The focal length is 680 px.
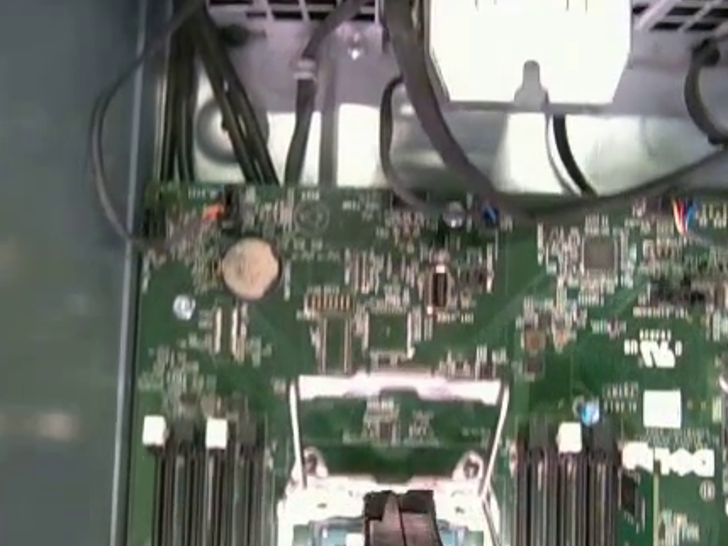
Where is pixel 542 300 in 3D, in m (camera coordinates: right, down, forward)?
(0.062, 0.010, 0.236)

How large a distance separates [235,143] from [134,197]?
0.137 ft

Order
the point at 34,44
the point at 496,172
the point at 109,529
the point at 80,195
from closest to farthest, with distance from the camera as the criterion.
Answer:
1. the point at 34,44
2. the point at 80,195
3. the point at 109,529
4. the point at 496,172

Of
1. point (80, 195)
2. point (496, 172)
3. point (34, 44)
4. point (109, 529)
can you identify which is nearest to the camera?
point (34, 44)

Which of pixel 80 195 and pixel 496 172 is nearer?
pixel 80 195

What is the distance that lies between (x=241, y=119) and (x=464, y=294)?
0.341 ft

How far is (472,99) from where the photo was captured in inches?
6.17

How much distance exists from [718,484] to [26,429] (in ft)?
0.720

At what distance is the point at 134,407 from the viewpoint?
23.6 cm

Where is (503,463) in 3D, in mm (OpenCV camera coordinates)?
(48, 66, 235)

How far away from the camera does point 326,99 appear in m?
0.253

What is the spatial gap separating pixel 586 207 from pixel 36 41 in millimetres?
173

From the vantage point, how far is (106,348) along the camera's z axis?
21.6cm

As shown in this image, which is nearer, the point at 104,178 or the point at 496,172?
the point at 104,178

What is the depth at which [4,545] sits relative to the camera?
0.159 meters

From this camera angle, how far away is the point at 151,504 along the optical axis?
0.766 feet

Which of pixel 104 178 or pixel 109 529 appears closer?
pixel 104 178

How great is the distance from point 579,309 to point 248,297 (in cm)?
11.5

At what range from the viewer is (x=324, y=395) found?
0.235 m

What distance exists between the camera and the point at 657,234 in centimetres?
23.7

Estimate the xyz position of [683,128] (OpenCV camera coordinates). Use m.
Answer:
(0.120, -0.055, 0.251)

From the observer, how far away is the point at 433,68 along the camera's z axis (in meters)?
0.160

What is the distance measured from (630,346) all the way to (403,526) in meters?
0.132
